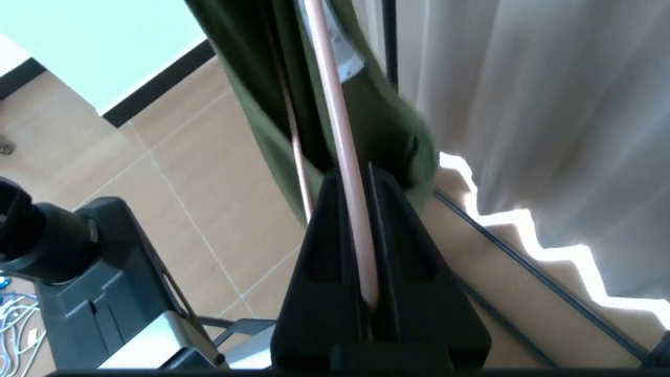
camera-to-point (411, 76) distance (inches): 35.4
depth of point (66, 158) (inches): 62.6
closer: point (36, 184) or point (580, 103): point (580, 103)
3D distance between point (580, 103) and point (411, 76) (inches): 16.1
